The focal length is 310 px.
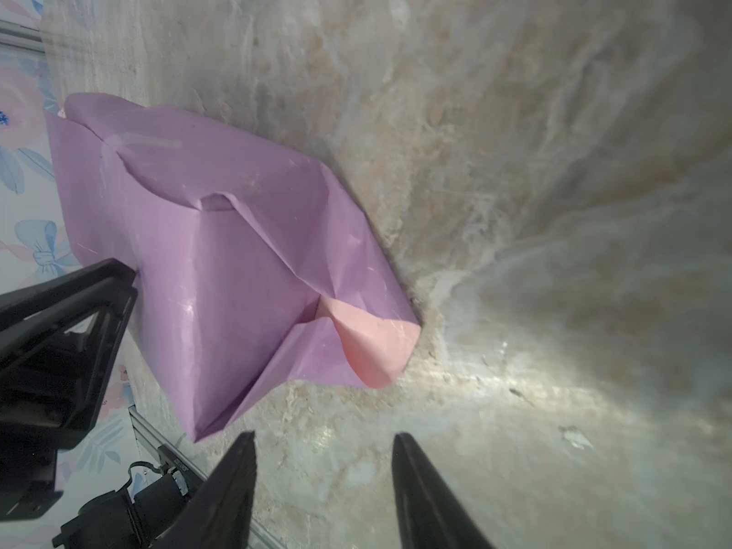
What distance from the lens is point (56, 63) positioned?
1.505 ft

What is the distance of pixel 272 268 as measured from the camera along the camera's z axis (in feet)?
0.473

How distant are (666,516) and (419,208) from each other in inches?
5.09

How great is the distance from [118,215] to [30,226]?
0.636m

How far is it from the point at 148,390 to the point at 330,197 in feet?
1.746

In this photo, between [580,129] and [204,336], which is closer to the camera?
[580,129]

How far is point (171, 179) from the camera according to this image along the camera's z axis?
118 mm

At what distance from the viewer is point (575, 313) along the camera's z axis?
118mm

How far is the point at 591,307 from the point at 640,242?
23 mm

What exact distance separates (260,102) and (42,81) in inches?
28.71

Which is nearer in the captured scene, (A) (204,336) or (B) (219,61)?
(A) (204,336)

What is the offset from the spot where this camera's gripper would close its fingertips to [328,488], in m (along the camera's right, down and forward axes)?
(-0.015, 0.097, 0.132)

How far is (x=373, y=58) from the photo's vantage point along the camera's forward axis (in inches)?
5.52

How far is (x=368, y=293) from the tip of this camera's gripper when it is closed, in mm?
79

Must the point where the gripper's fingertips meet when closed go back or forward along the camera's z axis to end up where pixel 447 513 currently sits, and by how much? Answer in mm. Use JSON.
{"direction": "back", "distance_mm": 28}

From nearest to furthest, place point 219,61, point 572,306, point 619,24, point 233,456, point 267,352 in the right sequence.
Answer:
point 233,456 → point 619,24 → point 572,306 → point 267,352 → point 219,61

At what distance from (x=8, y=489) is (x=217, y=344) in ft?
0.352

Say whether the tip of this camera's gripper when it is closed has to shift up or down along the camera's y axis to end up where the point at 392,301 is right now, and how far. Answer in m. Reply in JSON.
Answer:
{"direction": "up", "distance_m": 0.038}

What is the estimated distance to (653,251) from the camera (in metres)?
0.104

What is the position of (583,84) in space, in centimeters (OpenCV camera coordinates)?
(6.5, -5.5, 10.4)

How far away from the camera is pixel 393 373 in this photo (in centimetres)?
16.8

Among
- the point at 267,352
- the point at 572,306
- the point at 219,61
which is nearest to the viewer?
the point at 572,306

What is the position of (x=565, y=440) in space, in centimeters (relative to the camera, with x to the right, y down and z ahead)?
(7.4, 5.9, 12.8)

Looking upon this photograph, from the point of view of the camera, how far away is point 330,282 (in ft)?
0.542

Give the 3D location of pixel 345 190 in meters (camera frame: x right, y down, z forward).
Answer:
(-0.012, -0.041, 0.160)

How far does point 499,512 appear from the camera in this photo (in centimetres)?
15.0

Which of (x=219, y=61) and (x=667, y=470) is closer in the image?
(x=667, y=470)
